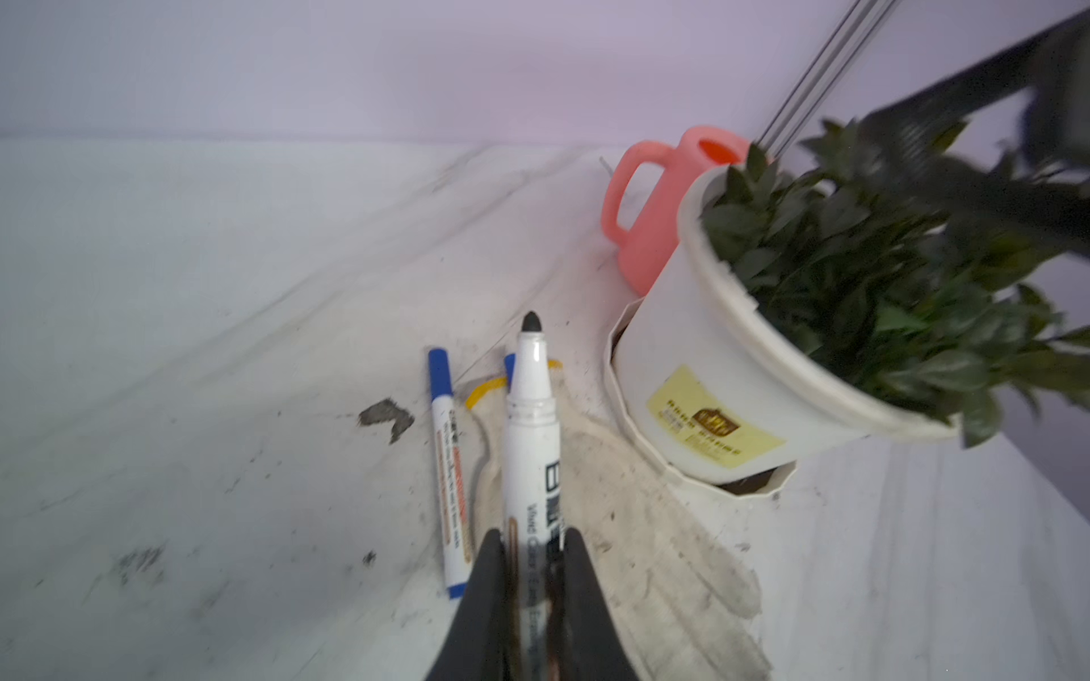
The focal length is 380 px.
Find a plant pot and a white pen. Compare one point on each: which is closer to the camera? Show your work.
Plant pot: pixel (732, 403), depth: about 19.5 cm
White pen: pixel (531, 433), depth: about 8.3 cm
Compare the depths: 8.3 < 19.5
Closer: white pen
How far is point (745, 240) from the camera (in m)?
0.170
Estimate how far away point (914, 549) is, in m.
0.293
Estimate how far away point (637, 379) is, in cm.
25.5
